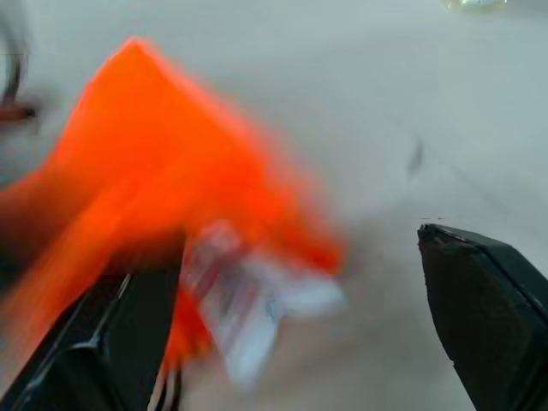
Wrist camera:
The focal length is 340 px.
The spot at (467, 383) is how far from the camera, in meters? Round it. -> Roughly 0.07 meters.
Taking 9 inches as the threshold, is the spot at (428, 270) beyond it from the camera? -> No.
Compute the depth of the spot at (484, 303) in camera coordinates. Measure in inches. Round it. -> It's roughly 3 inches from the lens.
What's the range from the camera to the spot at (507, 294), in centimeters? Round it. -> Around 6 centimeters.
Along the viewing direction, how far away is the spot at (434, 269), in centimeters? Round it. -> It's roughly 9 centimeters from the lens.
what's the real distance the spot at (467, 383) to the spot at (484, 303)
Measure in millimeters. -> approx 20 millimeters
